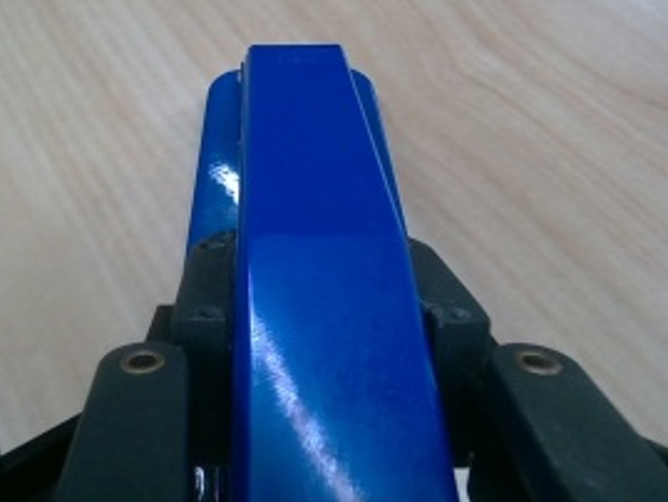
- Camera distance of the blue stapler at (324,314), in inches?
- ~3.0 in
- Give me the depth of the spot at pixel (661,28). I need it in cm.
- ~19.4 cm
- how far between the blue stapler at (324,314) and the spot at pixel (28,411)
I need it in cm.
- ~8.4 cm
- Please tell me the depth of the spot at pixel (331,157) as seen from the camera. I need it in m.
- ~0.096 m
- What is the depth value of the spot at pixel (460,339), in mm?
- ~77 mm
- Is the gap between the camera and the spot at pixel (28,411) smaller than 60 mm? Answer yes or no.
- No
